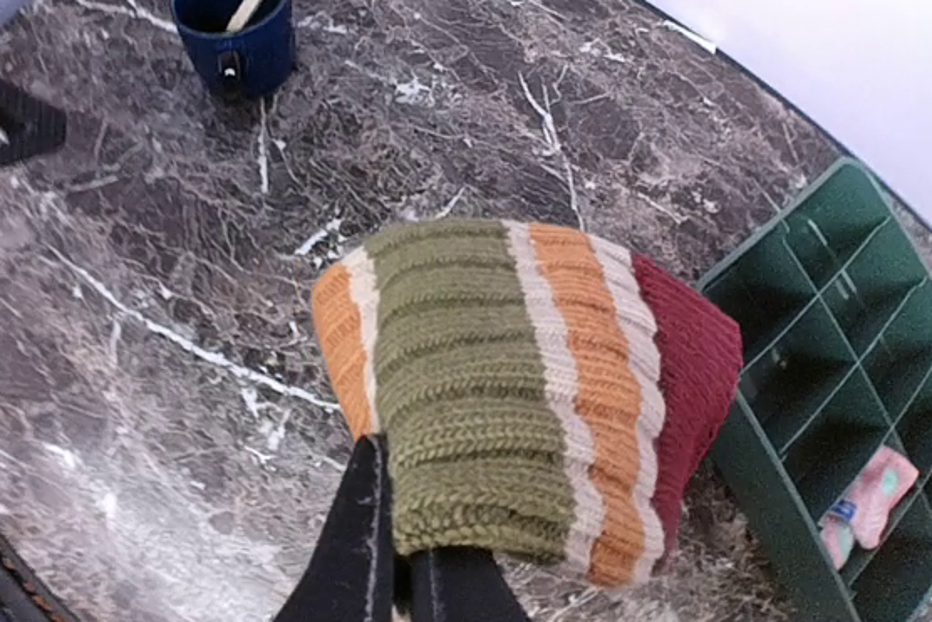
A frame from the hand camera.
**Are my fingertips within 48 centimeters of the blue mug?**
Yep

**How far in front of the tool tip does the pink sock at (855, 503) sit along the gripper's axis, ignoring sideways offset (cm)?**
Around 6.9 centimeters to go.

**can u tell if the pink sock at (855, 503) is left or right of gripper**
Easy: right.

